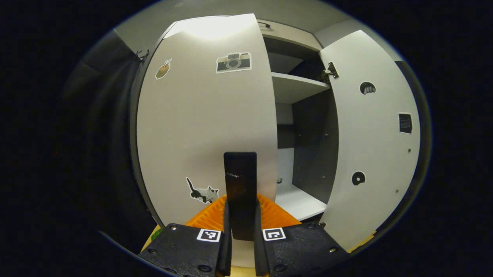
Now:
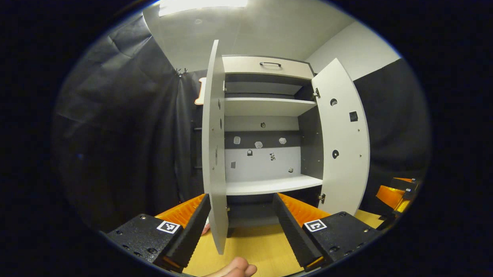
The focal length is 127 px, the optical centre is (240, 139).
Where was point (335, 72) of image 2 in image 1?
[364, 45]
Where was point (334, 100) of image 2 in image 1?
[370, 86]
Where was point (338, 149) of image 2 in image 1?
[364, 172]
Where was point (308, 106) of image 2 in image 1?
[315, 90]
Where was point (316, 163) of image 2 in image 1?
[318, 178]
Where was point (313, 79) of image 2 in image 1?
[323, 51]
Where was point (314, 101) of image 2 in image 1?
[325, 83]
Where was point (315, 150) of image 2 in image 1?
[318, 159]
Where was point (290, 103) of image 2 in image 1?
[290, 81]
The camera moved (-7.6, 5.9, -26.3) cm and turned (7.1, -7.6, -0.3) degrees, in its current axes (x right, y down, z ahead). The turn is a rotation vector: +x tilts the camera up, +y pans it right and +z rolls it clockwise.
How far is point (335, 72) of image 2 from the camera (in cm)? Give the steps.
Same point in image 1: (364, 45)
Lens distortion: too large to triangulate
Depth ≈ 32.1 cm
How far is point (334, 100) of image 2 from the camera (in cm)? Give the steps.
Same point in image 1: (370, 86)
Lens distortion: too large to triangulate
Depth ≈ 37.6 cm
